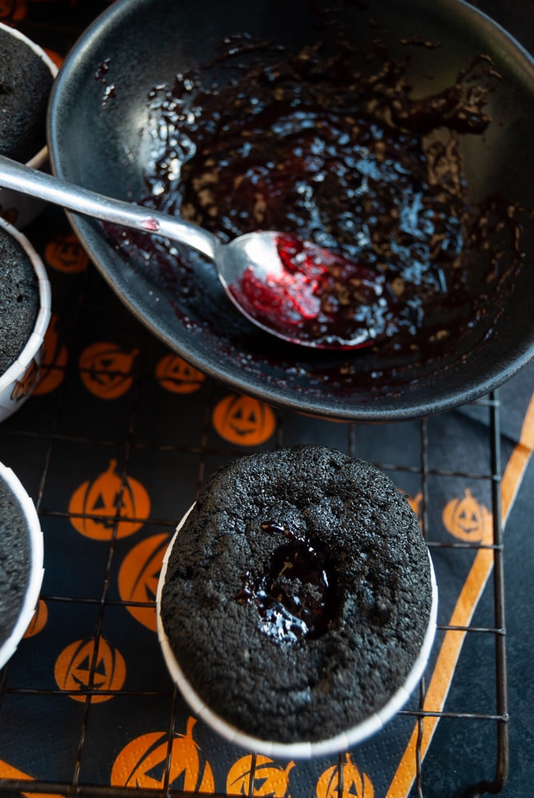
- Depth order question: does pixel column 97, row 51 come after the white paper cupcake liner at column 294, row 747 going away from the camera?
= yes
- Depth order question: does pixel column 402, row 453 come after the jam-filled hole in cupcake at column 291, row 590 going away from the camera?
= yes
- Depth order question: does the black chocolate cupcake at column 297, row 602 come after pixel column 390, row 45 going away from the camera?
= no
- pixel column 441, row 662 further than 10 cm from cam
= yes
